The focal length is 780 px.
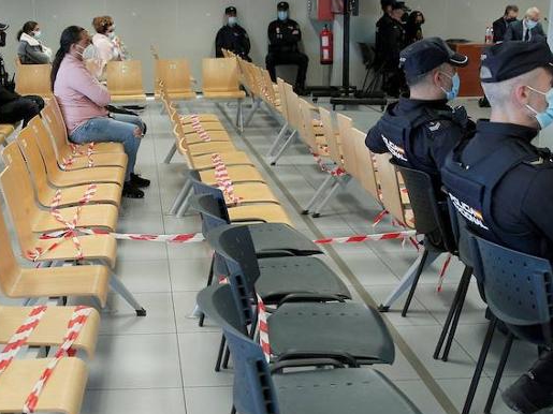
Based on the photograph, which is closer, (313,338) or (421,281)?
(313,338)

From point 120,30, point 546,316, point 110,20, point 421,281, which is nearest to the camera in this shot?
point 546,316

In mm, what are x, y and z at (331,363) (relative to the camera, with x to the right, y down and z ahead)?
(189, 567, 2886)

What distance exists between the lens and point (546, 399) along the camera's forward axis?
3.26m

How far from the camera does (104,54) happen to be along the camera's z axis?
996 cm

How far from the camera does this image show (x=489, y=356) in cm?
400

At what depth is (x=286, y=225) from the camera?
4.14 metres

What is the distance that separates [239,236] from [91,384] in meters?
1.08

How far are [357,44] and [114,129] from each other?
9.20m

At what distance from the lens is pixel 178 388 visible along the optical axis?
3.50 m

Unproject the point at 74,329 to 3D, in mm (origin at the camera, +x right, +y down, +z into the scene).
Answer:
(-776, 476, 2916)

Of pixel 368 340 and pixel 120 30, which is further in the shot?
pixel 120 30

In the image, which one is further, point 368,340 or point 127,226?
point 127,226

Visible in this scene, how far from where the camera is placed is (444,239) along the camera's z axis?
395cm

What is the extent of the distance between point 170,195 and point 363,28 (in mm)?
8961

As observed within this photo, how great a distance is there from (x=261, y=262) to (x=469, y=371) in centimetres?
108

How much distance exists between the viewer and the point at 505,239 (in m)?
3.04

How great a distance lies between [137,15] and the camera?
50.3ft

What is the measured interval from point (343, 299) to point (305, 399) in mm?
946

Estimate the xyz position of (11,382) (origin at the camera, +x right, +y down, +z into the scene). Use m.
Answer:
(-0.89, 0.59, 2.50)

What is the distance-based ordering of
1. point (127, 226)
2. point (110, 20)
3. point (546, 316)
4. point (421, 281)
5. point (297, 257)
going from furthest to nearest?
1. point (110, 20)
2. point (127, 226)
3. point (421, 281)
4. point (297, 257)
5. point (546, 316)

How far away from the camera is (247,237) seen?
312 cm

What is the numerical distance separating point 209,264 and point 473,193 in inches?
94.6
